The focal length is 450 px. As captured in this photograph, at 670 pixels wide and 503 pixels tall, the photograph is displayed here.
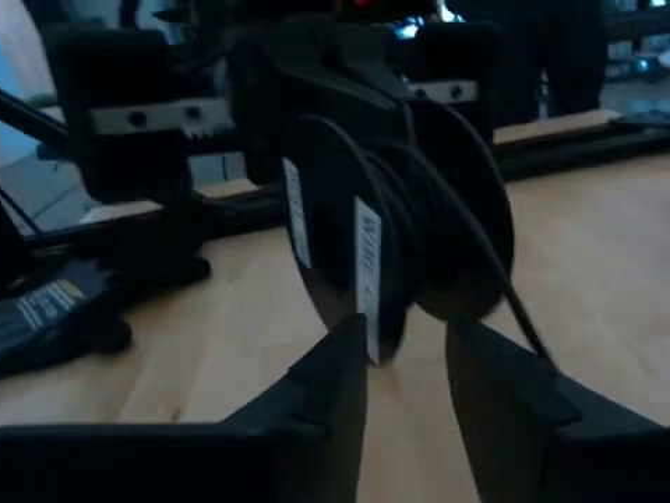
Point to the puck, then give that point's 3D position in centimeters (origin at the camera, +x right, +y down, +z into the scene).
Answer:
(392, 239), at (1.4, -0.3, 10.6)

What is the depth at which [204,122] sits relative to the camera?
0.604 ft

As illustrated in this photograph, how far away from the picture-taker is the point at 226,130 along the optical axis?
19.1cm

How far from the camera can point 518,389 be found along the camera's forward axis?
0.217ft

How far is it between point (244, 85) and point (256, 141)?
0.02m

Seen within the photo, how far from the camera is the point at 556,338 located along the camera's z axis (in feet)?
0.86

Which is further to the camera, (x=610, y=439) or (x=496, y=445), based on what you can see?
(x=496, y=445)

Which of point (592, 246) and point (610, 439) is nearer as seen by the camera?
point (610, 439)

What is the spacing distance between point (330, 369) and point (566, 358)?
22.1 cm

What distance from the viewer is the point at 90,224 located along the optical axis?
52.9 centimetres

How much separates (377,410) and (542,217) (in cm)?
24.3

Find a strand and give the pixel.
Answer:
(524, 324)

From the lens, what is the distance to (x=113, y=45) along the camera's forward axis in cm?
16.5

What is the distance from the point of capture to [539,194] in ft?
1.39

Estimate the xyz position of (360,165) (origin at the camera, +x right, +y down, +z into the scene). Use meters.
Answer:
(0.007, -0.021, 0.114)

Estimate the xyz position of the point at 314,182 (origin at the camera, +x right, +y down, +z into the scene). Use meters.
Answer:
(-0.006, -0.021, 0.142)

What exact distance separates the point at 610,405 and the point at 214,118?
0.554 ft

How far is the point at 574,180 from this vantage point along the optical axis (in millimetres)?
436
